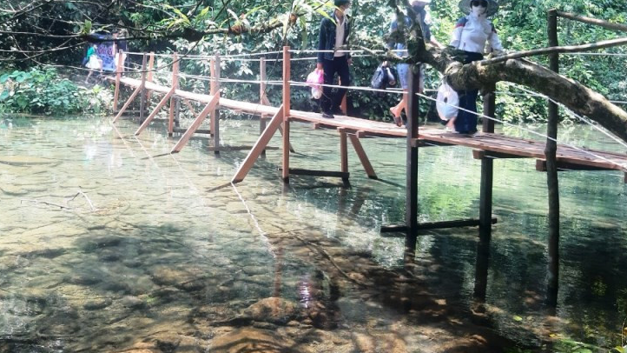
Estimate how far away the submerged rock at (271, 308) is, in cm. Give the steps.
Edge pixels: (248, 307), (298, 312)
Physical span ≈ 30.2 cm
Apparent span = sqrt((298 - 248)^2 + (312 - 307)^2) = 50 px
Focal length ≈ 720 px
Depth = focal length * physical span / apparent span = 720 * 30.2 / 50 = 434.9 cm
